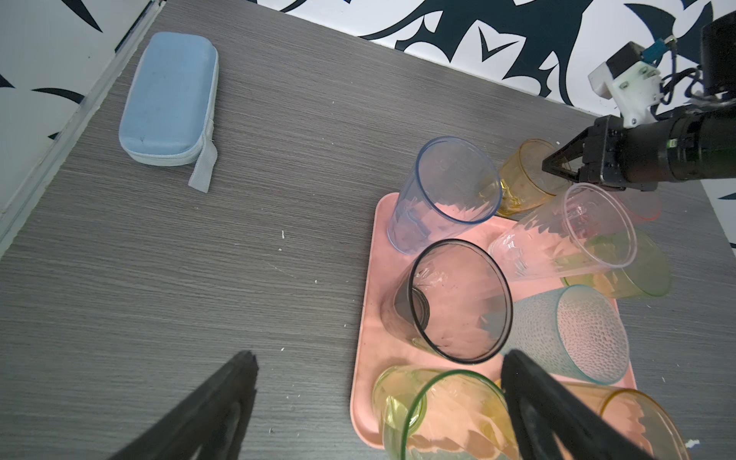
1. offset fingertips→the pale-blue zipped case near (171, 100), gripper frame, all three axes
left: 0.236 meters, then up: 0.070 meters, then forward: 0.266 meters
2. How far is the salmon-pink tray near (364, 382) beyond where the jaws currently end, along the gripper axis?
approximately 0.114 meters
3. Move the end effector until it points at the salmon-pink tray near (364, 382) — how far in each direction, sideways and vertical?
left: 0.012 meters, then down: 0.184 meters
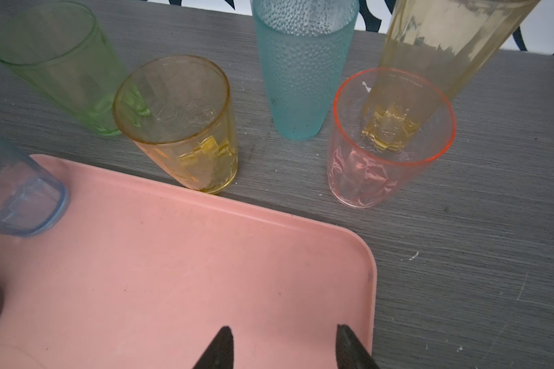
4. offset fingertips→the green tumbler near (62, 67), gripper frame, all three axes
left: 0.181 meters, then up: 0.099 meters, then forward: 0.155 meters
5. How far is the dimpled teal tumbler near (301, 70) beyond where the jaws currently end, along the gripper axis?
approximately 0.142 meters
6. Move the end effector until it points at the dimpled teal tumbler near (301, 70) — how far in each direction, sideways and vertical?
right: 0.014 meters, then up: 0.096 meters
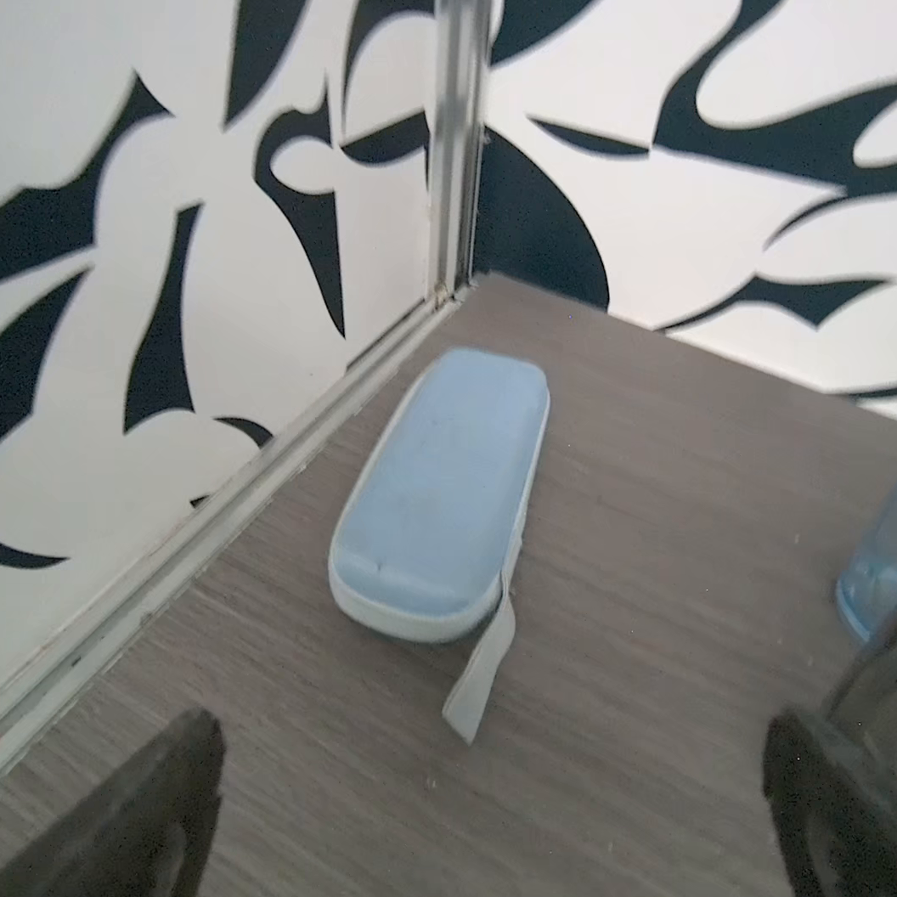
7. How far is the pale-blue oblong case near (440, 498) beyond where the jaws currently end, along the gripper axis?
approximately 0.167 meters
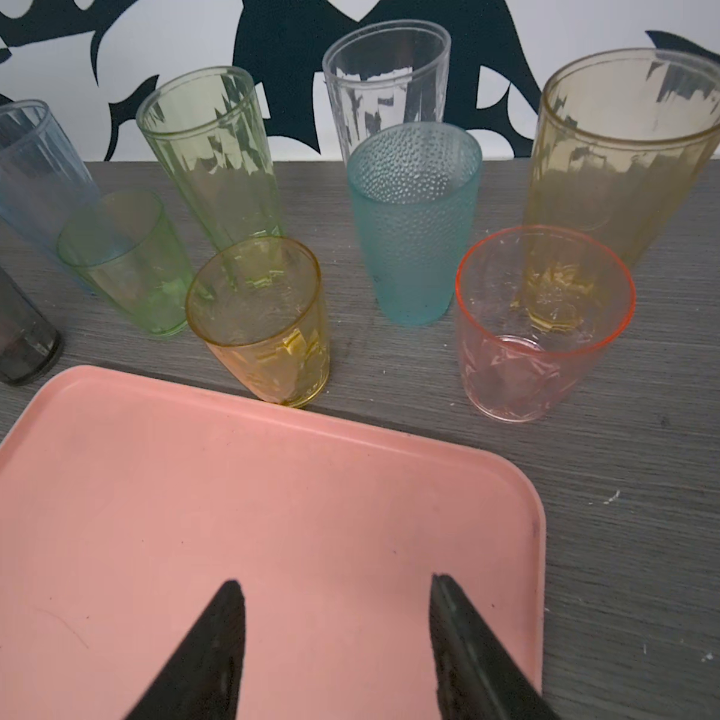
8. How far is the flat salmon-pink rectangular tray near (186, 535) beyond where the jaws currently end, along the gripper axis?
approximately 0.124 meters
